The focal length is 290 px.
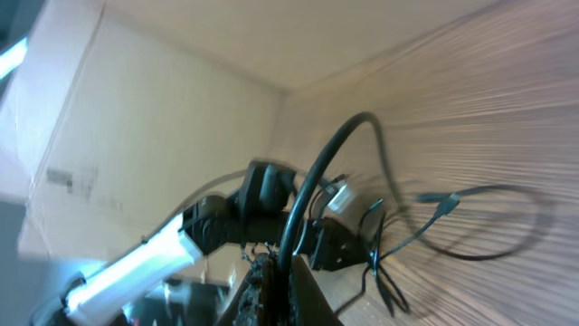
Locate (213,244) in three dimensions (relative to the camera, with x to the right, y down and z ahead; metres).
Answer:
(-0.100, 0.111, 0.397)

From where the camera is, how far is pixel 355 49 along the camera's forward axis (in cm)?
63.7

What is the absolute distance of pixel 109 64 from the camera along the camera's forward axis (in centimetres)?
89.1

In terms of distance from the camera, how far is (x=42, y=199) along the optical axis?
840 mm

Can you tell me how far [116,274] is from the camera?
0.388 metres

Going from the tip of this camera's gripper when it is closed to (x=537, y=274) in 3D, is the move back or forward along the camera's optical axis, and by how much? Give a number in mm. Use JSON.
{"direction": "forward", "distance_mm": 176}

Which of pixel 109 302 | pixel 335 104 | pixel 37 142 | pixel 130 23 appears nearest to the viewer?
pixel 109 302

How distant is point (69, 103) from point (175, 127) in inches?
11.84

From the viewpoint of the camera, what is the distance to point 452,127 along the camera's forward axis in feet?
1.328

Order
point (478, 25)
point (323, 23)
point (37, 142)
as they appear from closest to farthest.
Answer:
point (478, 25) → point (323, 23) → point (37, 142)

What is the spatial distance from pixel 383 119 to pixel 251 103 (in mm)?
621

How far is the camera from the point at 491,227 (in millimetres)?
320

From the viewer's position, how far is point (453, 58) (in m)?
0.438

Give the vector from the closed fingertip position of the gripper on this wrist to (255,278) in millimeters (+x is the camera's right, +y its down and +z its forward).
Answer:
(-8, -6, -22)

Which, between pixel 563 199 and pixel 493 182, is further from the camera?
pixel 493 182

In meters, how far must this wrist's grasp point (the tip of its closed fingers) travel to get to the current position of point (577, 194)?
0.312

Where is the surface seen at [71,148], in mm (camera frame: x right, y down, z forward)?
(-641, -41, 863)

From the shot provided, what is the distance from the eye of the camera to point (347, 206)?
56.3cm

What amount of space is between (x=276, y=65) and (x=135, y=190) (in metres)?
0.596

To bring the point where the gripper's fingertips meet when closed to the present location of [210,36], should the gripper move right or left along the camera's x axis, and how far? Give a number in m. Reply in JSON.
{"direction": "left", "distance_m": 0.223}

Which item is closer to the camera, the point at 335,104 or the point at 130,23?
the point at 335,104

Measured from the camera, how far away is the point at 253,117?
107.5cm

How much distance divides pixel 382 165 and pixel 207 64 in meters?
0.735

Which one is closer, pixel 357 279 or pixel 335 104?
pixel 357 279

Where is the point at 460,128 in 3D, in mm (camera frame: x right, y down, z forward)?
(233, -45, 393)

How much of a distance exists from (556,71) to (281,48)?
0.585 metres

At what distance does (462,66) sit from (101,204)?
989 millimetres
